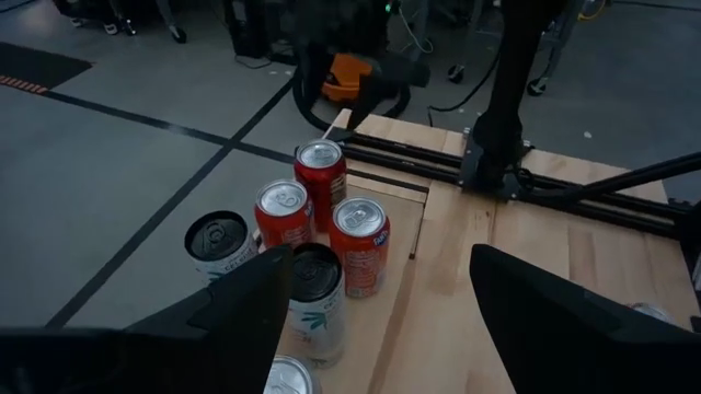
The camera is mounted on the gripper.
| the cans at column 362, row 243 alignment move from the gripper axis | Left: 0.2 cm, down: 10.3 cm. |
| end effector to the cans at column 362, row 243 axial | 21.7 cm. |
